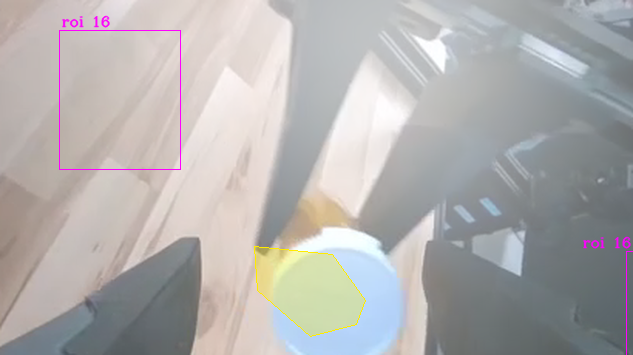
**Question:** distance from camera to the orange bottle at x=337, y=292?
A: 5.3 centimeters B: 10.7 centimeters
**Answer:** B

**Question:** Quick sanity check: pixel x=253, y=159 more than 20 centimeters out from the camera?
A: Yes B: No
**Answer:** A

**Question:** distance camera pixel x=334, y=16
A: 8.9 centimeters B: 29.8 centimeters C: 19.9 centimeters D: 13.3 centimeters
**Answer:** D

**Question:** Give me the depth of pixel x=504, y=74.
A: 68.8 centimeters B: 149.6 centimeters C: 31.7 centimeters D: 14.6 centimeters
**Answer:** D

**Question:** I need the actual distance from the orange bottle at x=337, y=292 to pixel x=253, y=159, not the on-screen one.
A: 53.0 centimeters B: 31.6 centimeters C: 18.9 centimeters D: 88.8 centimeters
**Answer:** B

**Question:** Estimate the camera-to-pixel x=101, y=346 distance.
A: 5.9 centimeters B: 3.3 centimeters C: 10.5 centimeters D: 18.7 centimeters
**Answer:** A

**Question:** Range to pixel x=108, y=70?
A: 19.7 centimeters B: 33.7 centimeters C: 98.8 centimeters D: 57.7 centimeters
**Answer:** B

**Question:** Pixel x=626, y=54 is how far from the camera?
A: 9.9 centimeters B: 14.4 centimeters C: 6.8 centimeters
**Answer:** B

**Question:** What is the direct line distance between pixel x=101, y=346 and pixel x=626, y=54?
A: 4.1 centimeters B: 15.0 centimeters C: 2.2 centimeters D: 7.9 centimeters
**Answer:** B

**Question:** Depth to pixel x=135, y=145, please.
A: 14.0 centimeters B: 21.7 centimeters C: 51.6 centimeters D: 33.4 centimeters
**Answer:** D

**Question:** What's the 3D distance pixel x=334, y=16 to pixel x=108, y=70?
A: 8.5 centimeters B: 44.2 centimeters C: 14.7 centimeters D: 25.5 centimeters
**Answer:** D

